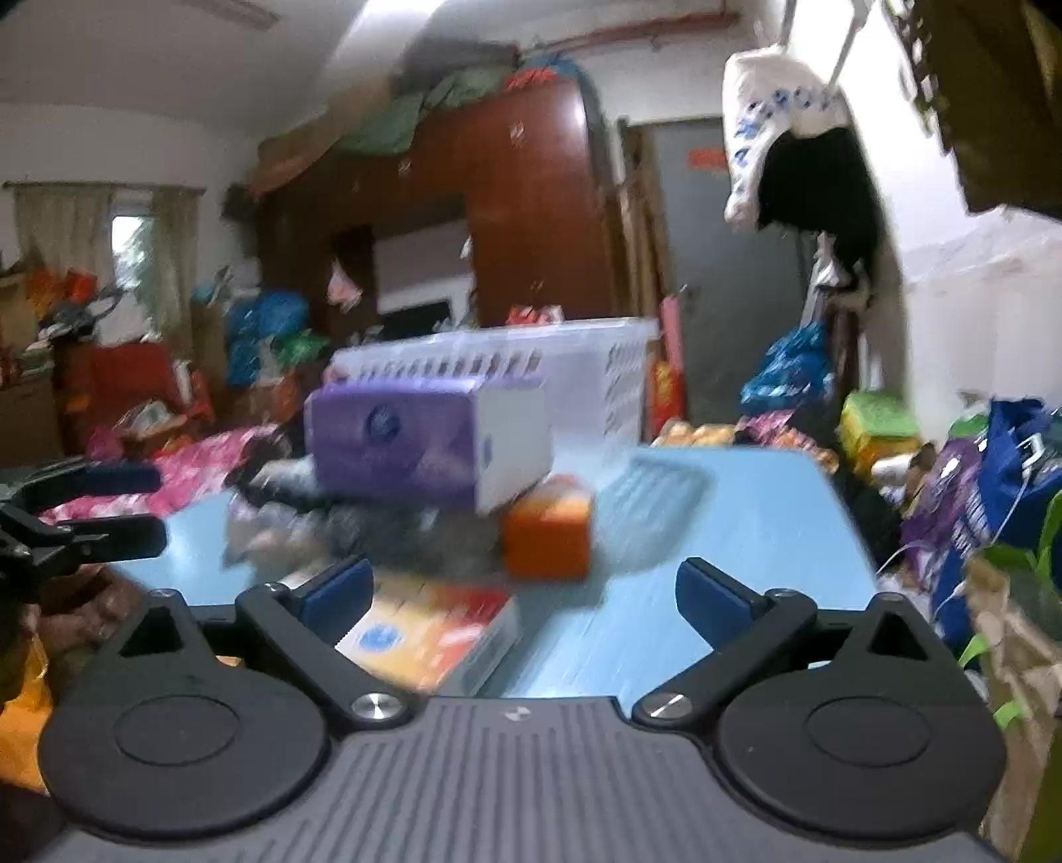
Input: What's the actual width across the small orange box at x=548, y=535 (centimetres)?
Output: Just about 4.8 cm.
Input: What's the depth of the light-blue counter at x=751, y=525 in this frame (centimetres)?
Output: It's 29.7 cm away.
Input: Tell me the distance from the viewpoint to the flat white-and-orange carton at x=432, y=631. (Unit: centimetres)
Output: Close to 17.8 cm.
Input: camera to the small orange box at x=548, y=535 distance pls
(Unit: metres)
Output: Estimated at 0.245 m.
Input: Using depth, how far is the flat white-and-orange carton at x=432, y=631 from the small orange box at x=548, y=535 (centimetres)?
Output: Roughly 8.6 cm in a straight line.
